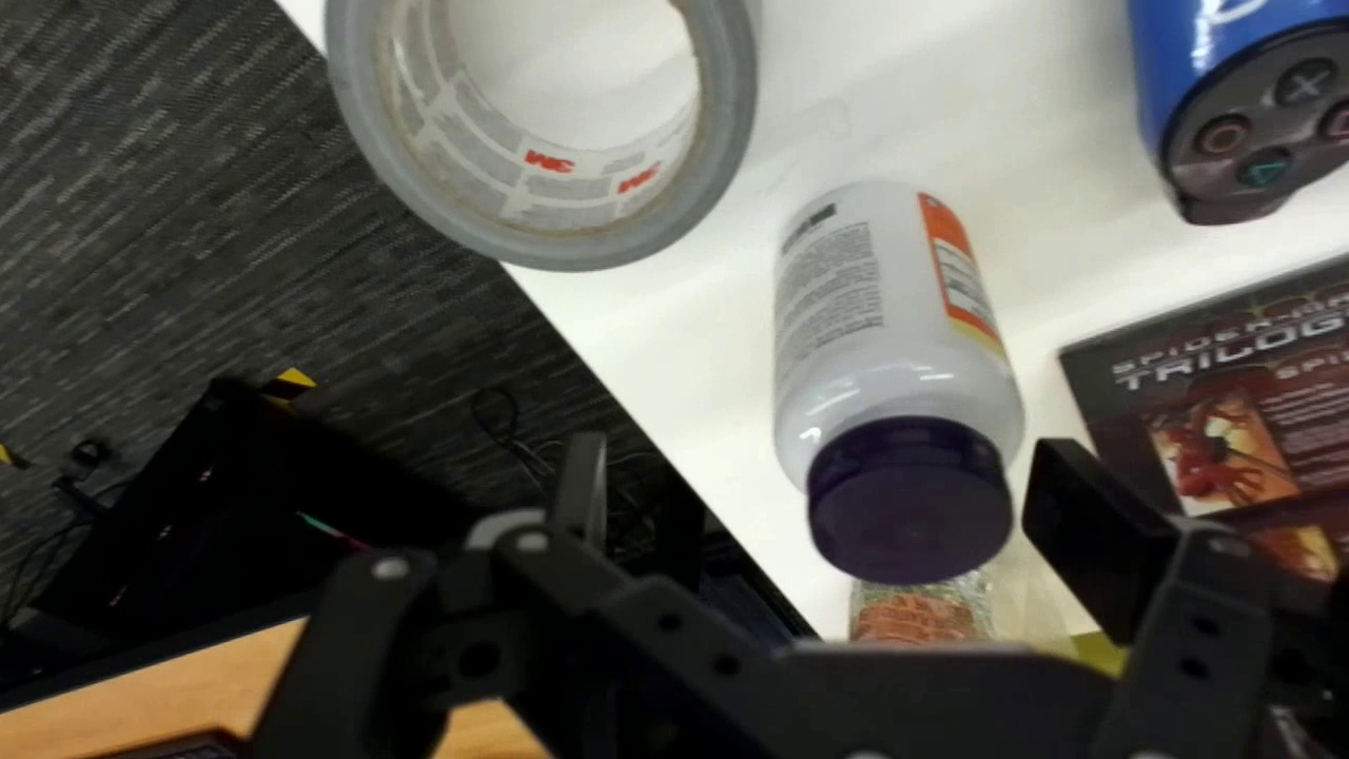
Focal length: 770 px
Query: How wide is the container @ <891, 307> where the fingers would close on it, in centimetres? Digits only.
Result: 5.7
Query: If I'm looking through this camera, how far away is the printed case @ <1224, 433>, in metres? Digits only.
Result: 0.235
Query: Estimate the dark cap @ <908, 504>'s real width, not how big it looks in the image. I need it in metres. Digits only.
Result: 0.044
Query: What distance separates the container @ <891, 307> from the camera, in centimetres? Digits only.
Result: 18.7
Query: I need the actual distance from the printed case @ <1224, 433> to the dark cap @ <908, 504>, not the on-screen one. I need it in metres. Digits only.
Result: 0.130
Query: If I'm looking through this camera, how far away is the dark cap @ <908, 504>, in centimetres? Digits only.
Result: 17.4
